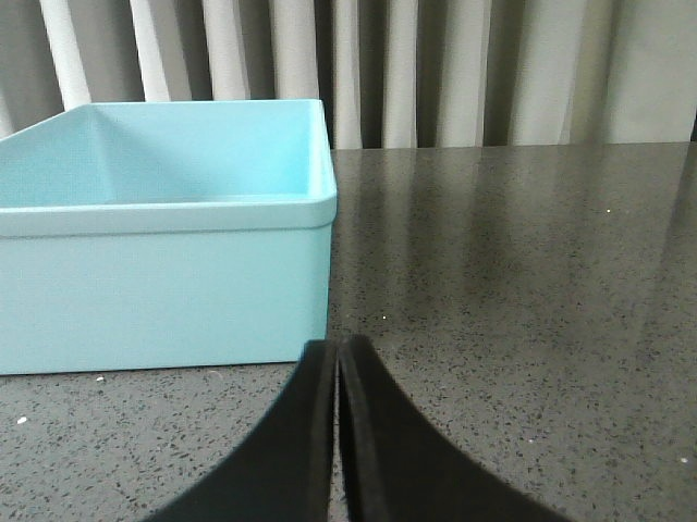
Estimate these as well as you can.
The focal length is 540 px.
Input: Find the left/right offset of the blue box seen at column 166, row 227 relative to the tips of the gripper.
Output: Left: 8.5 cm
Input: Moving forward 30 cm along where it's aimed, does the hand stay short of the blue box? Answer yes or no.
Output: No
